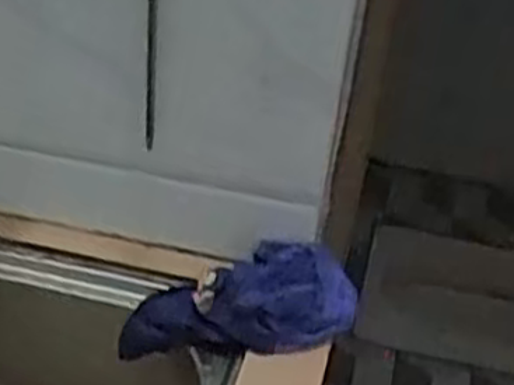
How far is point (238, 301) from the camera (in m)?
0.790
